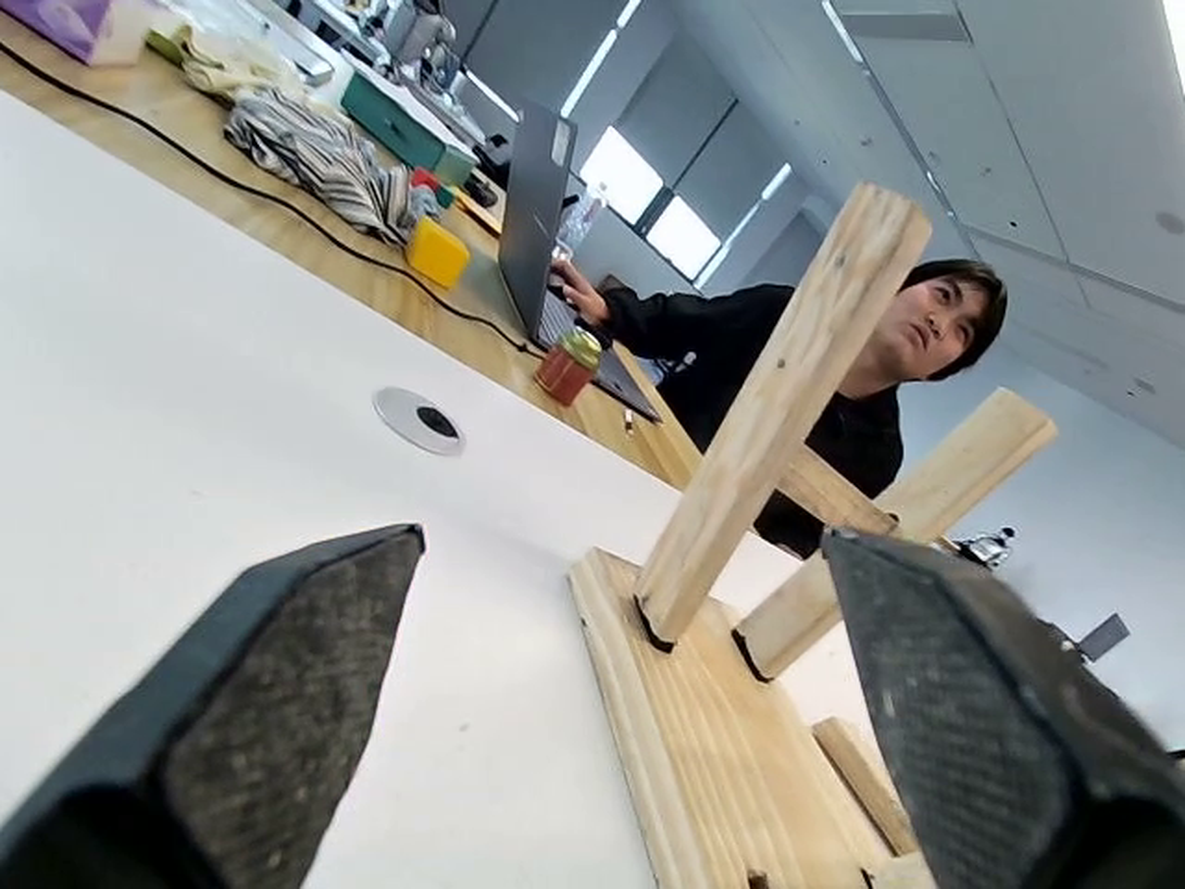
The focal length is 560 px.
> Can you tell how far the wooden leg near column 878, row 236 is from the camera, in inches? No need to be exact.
The depth is 8 in.
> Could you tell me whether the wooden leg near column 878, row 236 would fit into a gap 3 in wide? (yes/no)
yes
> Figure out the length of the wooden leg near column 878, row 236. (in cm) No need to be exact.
About 21 cm.
